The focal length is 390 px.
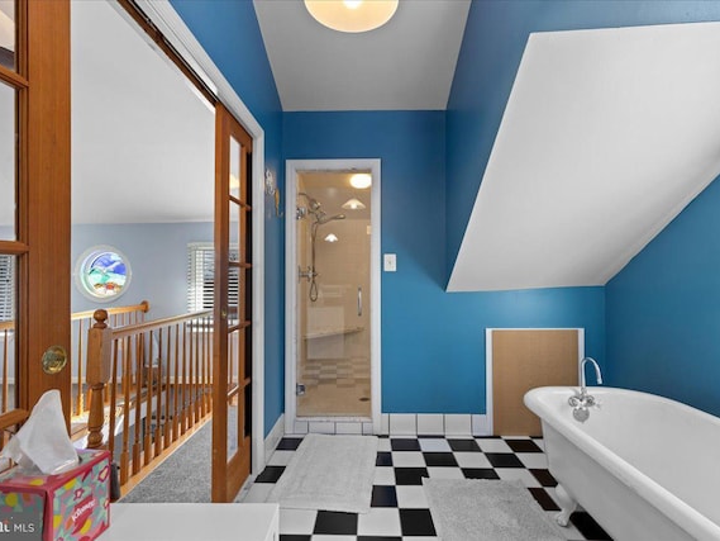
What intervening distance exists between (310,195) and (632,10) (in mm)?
2198

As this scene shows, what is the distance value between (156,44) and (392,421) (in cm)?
259

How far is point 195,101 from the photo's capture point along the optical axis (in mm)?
3009

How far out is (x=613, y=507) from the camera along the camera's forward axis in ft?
4.47

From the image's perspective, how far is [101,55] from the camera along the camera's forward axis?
238cm

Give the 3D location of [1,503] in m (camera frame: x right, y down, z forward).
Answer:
(-0.52, 0.34, 0.57)

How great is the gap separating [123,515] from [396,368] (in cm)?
226

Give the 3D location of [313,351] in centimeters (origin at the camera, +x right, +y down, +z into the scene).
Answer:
(-37, 63, 308)

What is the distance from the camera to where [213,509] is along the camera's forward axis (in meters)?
0.81

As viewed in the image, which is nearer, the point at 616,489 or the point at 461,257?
the point at 616,489

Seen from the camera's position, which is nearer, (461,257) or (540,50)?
(540,50)

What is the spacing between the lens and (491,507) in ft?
6.24

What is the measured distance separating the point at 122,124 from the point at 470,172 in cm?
272

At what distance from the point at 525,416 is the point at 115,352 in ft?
9.27

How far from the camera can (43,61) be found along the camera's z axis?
83 centimetres

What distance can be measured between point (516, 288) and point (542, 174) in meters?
1.14

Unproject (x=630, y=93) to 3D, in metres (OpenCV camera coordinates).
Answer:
(1.06, -0.69, 1.55)

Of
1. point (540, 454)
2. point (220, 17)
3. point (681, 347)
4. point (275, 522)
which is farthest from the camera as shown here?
point (540, 454)

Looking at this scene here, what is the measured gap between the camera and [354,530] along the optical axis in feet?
5.77

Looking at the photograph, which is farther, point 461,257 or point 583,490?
point 461,257

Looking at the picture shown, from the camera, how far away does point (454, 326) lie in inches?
114

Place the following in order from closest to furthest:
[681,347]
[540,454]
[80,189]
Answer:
[681,347] < [540,454] < [80,189]

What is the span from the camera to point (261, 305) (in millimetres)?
2304
